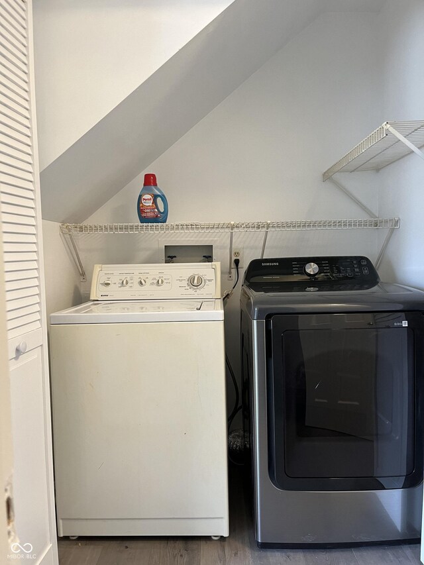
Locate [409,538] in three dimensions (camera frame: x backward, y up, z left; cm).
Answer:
(-153, -92, -71)

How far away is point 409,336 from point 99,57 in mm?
1441

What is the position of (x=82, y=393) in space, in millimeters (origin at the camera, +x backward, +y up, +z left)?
(-1546, -405, 472)

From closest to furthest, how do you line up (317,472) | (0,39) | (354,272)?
(0,39) → (317,472) → (354,272)

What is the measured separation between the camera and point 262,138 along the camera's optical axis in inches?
86.6

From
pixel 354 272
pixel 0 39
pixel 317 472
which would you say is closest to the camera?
pixel 0 39

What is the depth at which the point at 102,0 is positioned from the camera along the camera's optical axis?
4.70ft

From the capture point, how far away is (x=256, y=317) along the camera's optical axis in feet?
4.81

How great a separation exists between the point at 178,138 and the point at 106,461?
155 centimetres

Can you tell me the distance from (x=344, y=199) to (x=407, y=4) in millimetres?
866

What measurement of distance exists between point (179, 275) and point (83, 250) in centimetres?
60

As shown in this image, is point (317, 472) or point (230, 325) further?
point (230, 325)

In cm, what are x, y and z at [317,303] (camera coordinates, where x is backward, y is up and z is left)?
(-147, -7, -37)

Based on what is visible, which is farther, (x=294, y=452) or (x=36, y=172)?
(x=294, y=452)

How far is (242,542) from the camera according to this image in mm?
1604

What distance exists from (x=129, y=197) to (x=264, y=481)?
58.6 inches

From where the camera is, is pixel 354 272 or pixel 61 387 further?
pixel 354 272

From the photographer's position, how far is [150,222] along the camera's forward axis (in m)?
1.99

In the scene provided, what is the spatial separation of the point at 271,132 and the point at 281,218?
0.44m

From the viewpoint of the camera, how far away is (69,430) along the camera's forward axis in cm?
155

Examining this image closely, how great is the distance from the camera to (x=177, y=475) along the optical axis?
5.11 feet

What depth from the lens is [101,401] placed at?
1545 millimetres

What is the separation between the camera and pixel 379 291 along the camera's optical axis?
1.56 meters
